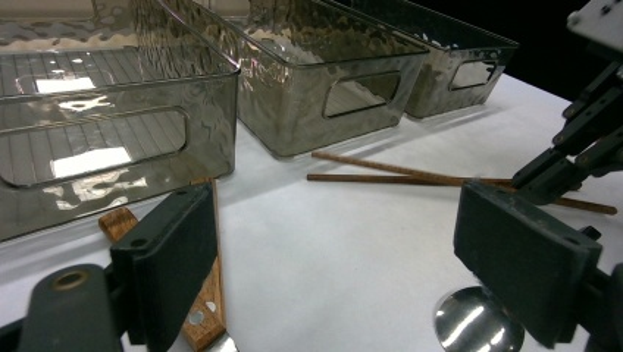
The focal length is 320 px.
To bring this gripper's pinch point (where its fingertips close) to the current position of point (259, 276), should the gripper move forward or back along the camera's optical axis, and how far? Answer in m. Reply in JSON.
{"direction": "forward", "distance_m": 0.055}

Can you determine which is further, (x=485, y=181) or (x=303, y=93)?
(x=485, y=181)

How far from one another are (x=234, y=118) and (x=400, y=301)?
144 millimetres

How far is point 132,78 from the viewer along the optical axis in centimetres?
31.0

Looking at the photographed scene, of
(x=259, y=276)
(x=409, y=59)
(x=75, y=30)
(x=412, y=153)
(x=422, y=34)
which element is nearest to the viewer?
(x=259, y=276)

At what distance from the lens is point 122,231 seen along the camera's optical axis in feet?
0.536

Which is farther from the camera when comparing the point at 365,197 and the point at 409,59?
the point at 409,59

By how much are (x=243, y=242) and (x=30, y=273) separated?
10.0 centimetres

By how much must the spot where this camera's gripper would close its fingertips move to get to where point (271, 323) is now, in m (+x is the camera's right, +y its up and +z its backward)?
(-0.029, -0.062, -0.037)

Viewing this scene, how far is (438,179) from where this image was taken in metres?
0.255

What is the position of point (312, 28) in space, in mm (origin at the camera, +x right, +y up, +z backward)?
(1, 192, -412)

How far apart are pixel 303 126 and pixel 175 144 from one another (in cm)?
9.6

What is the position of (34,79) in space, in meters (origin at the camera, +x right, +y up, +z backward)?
(-0.246, 0.086, -0.282)

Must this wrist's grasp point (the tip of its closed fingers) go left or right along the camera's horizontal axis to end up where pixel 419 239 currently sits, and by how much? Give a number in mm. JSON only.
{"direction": "right", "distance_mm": 61}

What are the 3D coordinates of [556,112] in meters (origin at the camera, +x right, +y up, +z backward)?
(0.335, 0.088, -0.433)

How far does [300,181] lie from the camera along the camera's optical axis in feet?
0.770

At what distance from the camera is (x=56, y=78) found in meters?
0.289

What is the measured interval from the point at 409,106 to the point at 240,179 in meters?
0.208

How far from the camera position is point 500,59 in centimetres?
36.3

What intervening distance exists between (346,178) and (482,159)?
15.2 cm

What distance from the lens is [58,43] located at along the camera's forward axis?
32.7cm

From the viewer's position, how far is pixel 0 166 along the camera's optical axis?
19.1 centimetres

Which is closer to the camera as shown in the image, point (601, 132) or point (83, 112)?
point (83, 112)

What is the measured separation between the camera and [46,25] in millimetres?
315

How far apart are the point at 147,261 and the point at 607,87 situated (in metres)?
0.295

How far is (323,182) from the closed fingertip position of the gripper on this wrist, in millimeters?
125

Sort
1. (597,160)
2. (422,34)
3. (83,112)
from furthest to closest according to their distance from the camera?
(422,34) → (597,160) → (83,112)
